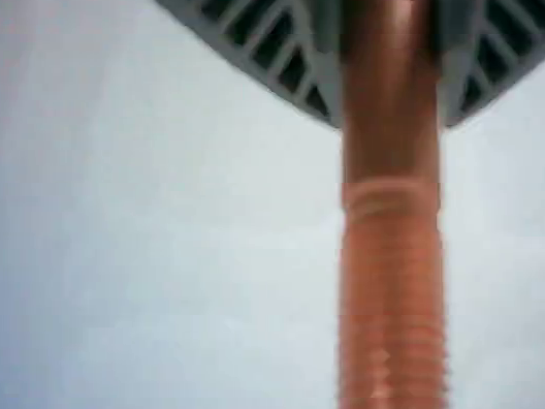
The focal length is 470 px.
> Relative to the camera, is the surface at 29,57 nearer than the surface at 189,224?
yep
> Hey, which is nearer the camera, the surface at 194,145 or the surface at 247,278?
the surface at 194,145
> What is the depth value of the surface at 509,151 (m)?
0.171 m
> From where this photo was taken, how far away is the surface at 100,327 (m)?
0.208 m
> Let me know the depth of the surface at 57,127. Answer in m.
0.163 m
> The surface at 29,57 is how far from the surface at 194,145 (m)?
0.060 m
